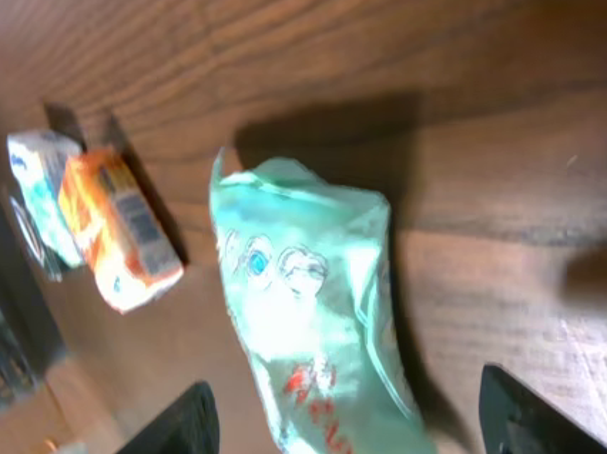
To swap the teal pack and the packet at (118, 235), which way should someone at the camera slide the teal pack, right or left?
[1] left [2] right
1
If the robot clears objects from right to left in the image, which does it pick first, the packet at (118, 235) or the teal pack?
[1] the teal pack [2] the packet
1
